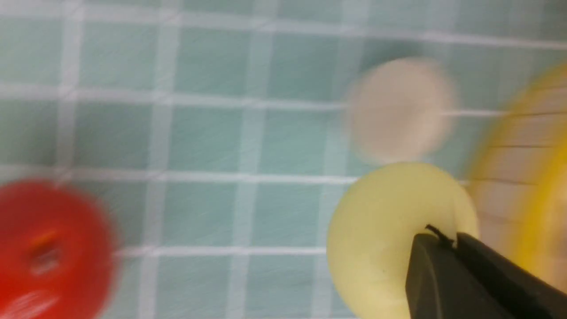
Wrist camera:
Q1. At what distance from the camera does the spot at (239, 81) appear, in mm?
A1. Depth: 220 mm.

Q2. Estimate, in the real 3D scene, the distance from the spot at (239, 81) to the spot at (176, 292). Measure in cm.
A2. I get 12 cm.

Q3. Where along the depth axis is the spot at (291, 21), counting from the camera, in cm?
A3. Somewhere near 22 cm.

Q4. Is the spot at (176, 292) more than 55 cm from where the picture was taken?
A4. no

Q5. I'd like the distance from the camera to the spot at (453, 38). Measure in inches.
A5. 9 in.

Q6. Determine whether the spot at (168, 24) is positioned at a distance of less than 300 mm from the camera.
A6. yes

